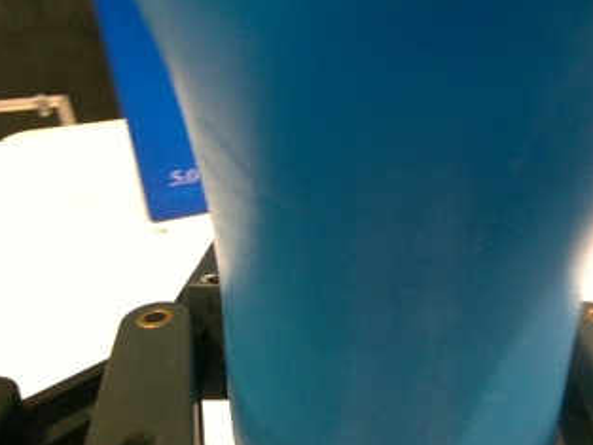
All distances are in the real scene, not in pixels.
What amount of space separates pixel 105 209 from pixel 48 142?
0.161 metres

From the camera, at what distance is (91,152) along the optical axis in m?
0.385

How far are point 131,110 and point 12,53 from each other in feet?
5.267

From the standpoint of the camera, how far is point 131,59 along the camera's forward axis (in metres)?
0.225

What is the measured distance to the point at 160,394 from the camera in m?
0.058

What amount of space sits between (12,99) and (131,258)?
1.646 m

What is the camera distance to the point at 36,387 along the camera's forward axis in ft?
0.577

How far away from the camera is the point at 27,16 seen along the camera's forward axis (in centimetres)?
143.7

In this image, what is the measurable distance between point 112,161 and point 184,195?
0.422 ft

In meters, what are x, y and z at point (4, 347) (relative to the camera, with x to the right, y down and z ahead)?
(-0.134, 0.057, 0.195)

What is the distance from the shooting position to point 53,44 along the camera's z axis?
1500 millimetres

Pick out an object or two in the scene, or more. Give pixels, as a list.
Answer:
- bottle (391,214)

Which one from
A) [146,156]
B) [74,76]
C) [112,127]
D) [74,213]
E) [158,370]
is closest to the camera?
[158,370]

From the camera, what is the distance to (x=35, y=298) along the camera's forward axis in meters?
0.222

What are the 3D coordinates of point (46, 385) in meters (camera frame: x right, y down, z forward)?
(-0.105, 0.068, 0.177)

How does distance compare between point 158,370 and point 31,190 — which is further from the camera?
point 31,190

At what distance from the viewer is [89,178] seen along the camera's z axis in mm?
338

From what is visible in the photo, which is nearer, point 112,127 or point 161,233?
point 161,233
